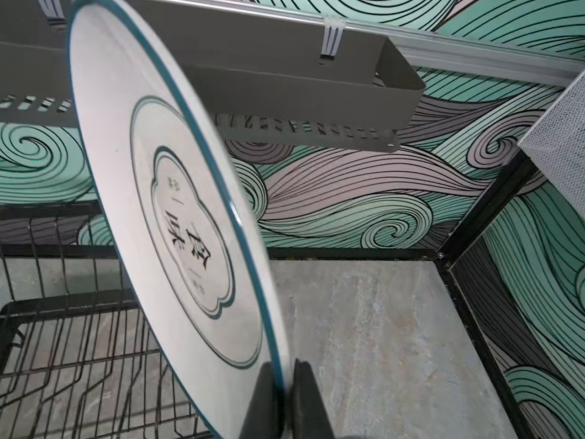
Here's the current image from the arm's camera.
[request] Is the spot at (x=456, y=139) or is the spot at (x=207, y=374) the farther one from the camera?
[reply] I'd go with the spot at (x=456, y=139).
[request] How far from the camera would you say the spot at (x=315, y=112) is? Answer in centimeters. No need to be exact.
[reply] Around 26 centimetres.
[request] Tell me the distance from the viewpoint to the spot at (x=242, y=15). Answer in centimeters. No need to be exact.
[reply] Estimated at 30 centimetres.
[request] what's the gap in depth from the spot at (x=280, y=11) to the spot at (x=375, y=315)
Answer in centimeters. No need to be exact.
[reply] My estimate is 26 centimetres.
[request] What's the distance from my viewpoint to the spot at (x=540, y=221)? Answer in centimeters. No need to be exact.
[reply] Roughly 53 centimetres.
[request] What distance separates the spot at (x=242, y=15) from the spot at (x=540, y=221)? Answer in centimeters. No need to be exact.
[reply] Roughly 55 centimetres in a straight line.
